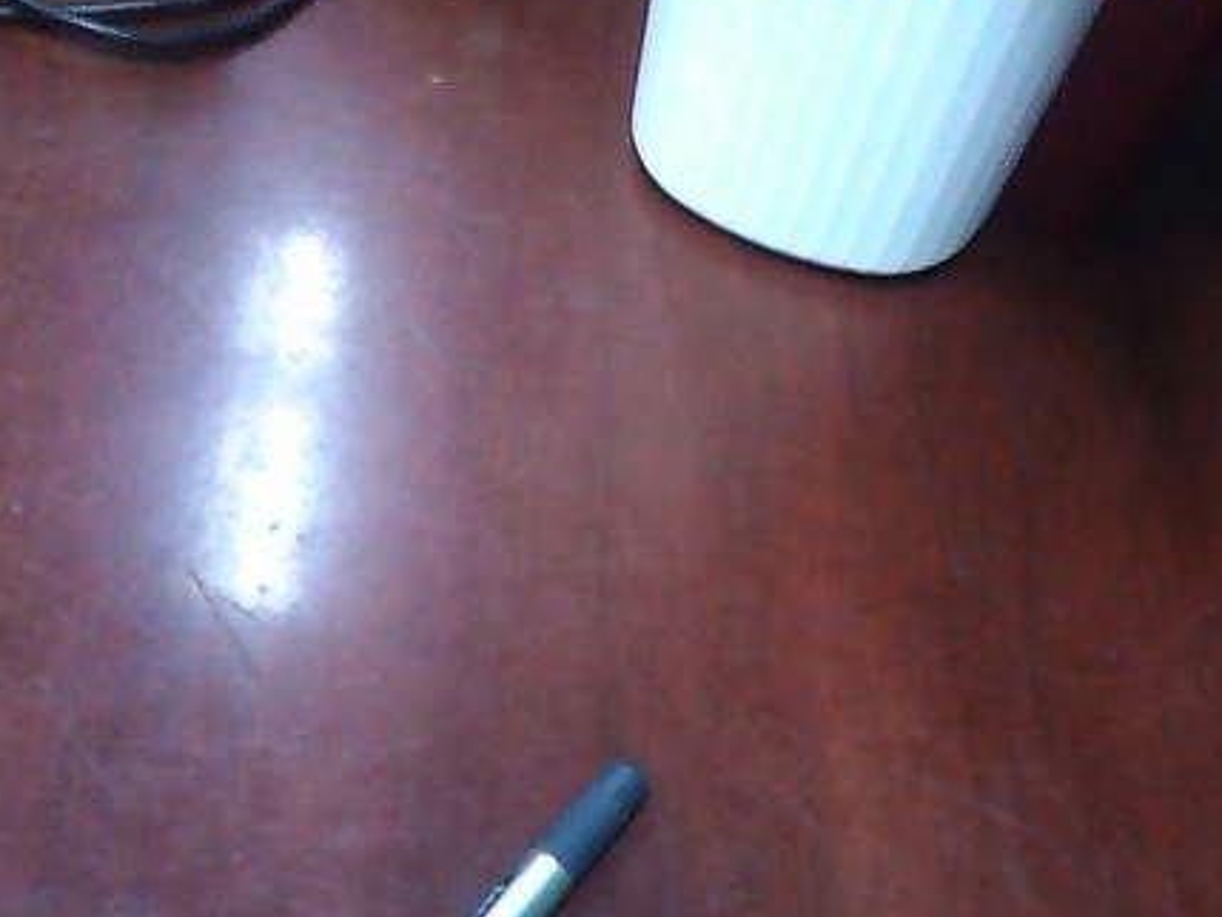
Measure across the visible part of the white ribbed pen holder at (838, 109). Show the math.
True span ≈ 8.7 cm
Opposite edges: (633, 116), (1038, 116)
Apparent span = 1038 - 633 = 405 px
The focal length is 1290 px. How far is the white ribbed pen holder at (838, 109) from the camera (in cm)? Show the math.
Distance from the camera = focal length · true span / apparent span = 1290 · 8.7 / 405 = 27.7 cm
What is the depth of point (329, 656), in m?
0.231
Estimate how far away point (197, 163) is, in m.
0.283
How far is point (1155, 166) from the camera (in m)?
0.330
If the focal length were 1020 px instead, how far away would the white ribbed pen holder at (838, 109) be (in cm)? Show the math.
Distance from the camera = focal length · true span / apparent span = 1020 · 8.7 / 405 = 21.9 cm
